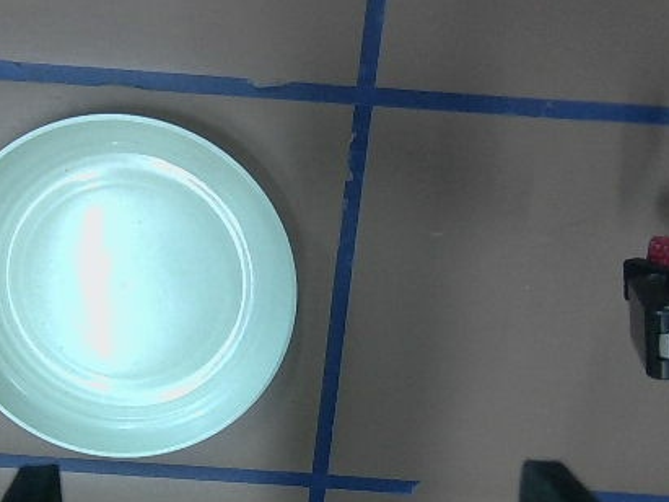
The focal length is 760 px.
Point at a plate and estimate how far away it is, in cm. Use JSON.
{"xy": [118, 282], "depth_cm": 43.7}
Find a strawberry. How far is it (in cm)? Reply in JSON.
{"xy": [668, 253], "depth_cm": 36.7}
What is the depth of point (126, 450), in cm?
45.0
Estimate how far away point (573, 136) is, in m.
0.416
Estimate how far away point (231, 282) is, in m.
0.433
